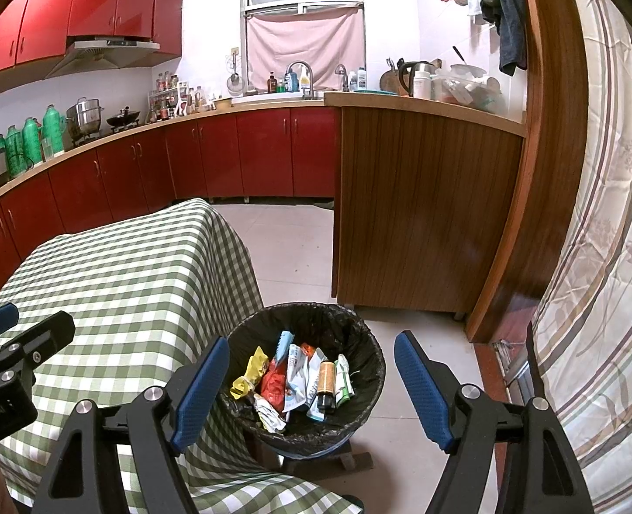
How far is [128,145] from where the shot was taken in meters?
1.383

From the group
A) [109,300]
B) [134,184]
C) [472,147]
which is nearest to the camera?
[109,300]

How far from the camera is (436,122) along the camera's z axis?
1.933ft

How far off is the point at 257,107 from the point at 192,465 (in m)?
1.903

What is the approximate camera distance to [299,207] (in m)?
1.934

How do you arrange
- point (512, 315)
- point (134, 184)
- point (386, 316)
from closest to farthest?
point (512, 315) < point (386, 316) < point (134, 184)

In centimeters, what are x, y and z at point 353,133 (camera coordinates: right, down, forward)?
(10.0, -32.7, 65.3)

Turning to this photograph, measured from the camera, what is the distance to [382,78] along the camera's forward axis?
177.2cm

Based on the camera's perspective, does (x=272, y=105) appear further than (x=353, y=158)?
Yes

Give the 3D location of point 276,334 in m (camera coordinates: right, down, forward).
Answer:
(-0.062, 0.121, 0.407)

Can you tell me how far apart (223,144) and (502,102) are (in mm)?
1769

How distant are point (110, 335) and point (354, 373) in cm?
32.7

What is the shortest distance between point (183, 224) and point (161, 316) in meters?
0.228

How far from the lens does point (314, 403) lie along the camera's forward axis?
319 mm

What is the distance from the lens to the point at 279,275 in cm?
125.8

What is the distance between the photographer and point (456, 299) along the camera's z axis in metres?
0.877

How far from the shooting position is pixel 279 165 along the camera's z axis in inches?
71.59

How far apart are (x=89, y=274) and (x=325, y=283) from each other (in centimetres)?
97.6

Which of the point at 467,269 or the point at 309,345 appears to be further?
the point at 467,269

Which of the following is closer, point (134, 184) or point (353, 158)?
point (353, 158)

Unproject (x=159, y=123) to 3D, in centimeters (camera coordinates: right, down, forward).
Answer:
(-119.8, -104.5, 162.8)

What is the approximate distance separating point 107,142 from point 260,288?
1.368 metres

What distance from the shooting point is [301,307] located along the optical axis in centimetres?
41.1
